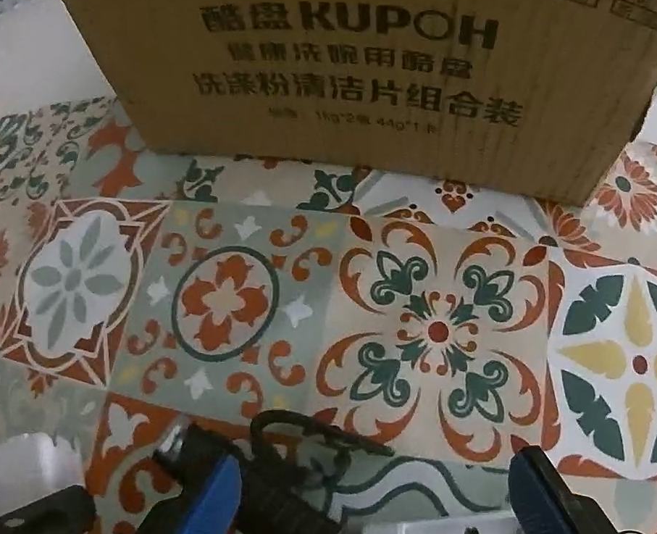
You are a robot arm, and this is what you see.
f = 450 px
Input: Depth reading at the spot at (558, 144) (inches)? Digits only.
Output: 6.2
Input: Kindly provide the distance between the open cardboard box @ (366, 28) and the black flashlight @ (287, 505). Give it in inches. Digits only.
Output: 6.2
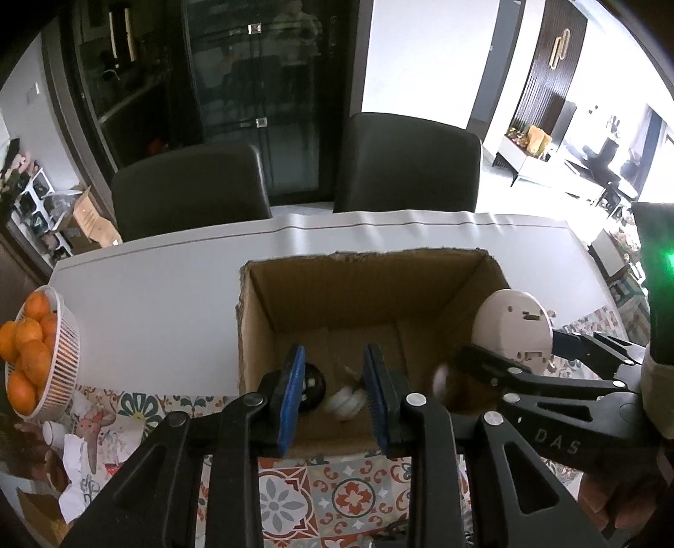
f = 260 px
Input: Depth reading at the spot at (215, 273) (inches)? Digits only.
Output: 14.8
Input: Kindly provide the distance between the spot at (542, 400) and the spot at (205, 151). Give it in inches. Digits only.
Output: 21.3
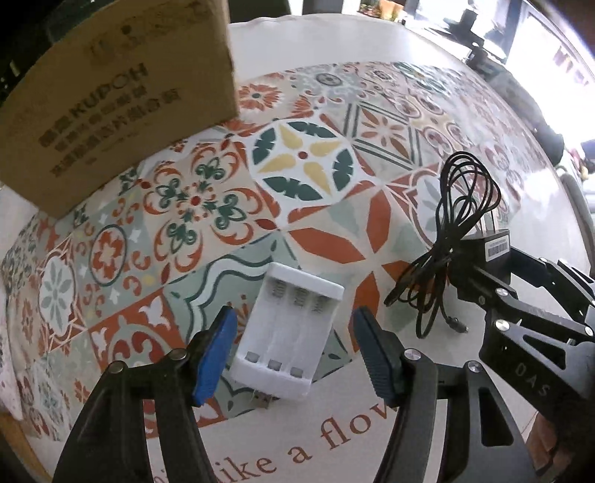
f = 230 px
Input: Depth reading at the patterned tile-print mat @ (305, 156) (inches)? Digits only.
Output: 6.8
Input: Kindly provide the distance between the patterned tile-print mat @ (305, 156) and the white battery charger @ (288, 330). Give it in inches. Digits only.
Output: 5.2
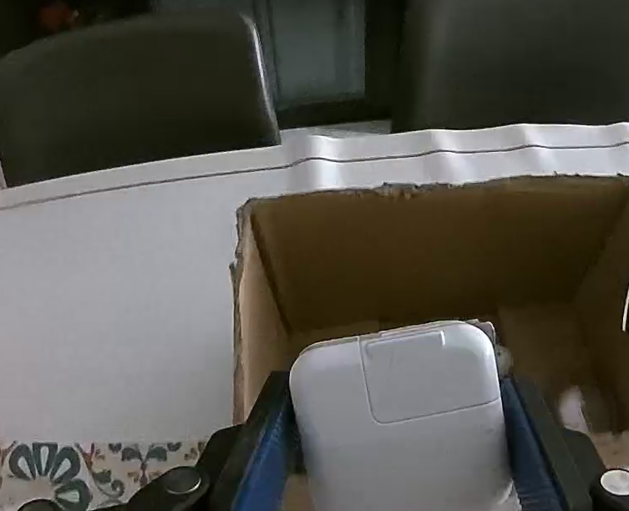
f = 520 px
Input: Depth reading at the open cardboard box @ (405, 274) (inches)? Digits only.
Output: 12.7
Input: Kindly provide the distance between the white square power adapter @ (397, 424) and the open cardboard box @ (405, 274). Give it in inches. Digits only.
Output: 9.1
